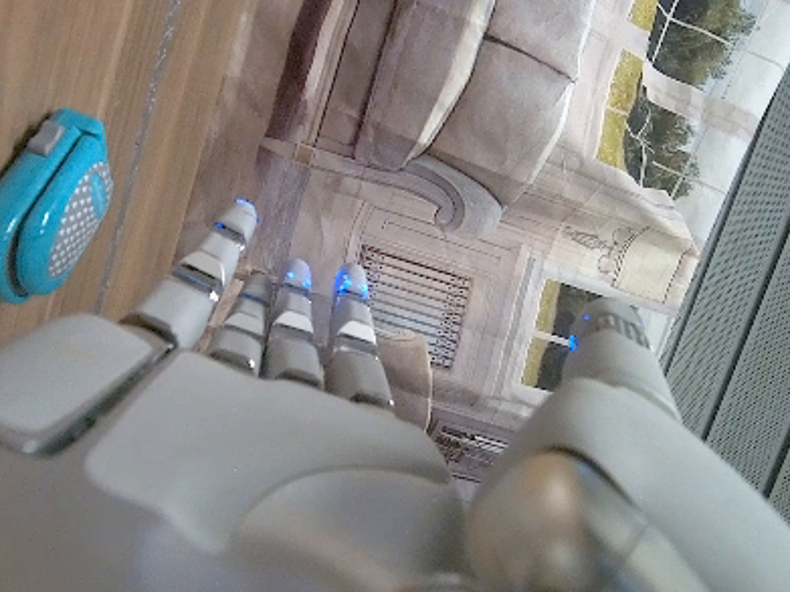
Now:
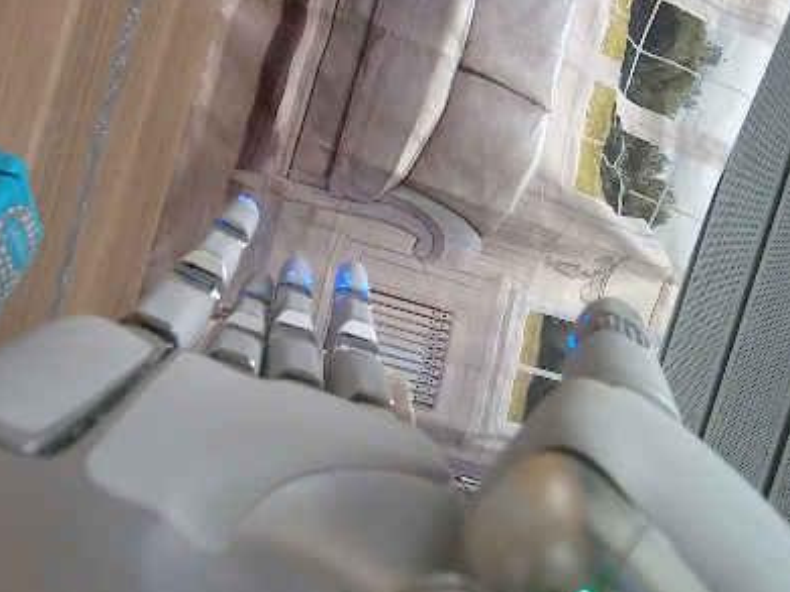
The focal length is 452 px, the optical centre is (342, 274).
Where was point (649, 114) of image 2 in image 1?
[676, 84]
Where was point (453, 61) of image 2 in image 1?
[479, 30]
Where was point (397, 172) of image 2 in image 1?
[420, 142]
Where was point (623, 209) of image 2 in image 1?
[645, 180]
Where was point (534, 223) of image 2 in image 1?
[554, 193]
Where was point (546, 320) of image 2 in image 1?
[563, 289]
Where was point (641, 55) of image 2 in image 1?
[671, 23]
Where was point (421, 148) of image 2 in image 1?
[444, 118]
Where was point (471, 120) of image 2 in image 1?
[495, 90]
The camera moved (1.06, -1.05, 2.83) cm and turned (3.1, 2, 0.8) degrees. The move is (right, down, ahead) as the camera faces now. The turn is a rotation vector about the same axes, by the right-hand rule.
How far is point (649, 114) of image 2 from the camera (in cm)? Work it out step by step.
Same point in image 1: (676, 84)
Lens distortion: small, but non-square pixels can throw off triangulation
Estimated depth ≈ 72.7 cm
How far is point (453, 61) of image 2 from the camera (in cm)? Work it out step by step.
Same point in image 1: (479, 30)
Lens distortion: small, but non-square pixels can throw off triangulation
Estimated depth ≈ 56.8 cm
